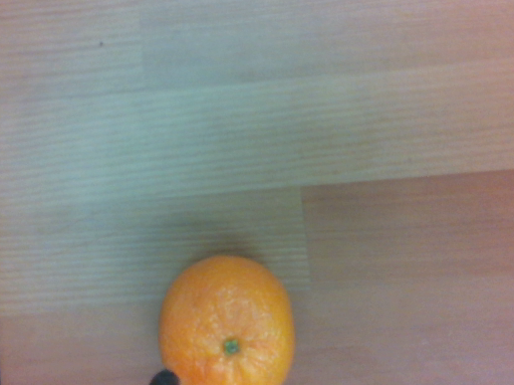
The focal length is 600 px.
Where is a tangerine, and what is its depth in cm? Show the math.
Pixel: (227, 331)
Edge pixels: (159, 331), (293, 331)
Span in the image = 293 - 159 = 134 px
Real span ≈ 5.1 cm
Depth = focal length × real span / span in the image = 600 × 5.1 / 134 = 22.8 cm
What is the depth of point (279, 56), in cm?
26.8
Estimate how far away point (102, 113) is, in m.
0.267
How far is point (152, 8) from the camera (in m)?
0.269
